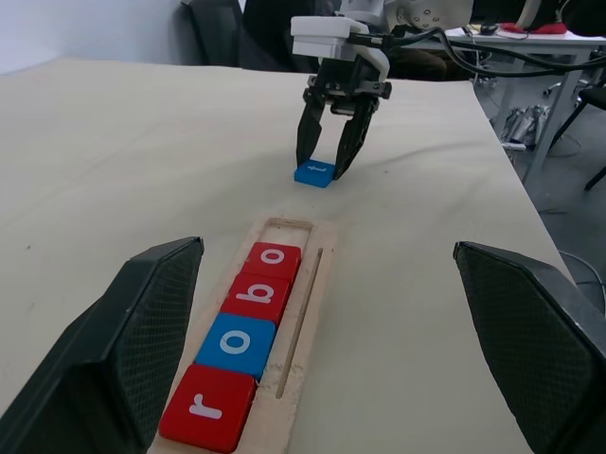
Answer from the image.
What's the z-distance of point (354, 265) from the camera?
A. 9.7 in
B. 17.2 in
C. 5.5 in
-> A
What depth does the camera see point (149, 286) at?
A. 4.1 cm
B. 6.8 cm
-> B
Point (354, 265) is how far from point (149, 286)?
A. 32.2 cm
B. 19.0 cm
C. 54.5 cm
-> B
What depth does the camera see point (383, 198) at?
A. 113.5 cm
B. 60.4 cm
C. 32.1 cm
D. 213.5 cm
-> C
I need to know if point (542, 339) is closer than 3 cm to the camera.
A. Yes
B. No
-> B
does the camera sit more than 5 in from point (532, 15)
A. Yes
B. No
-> A
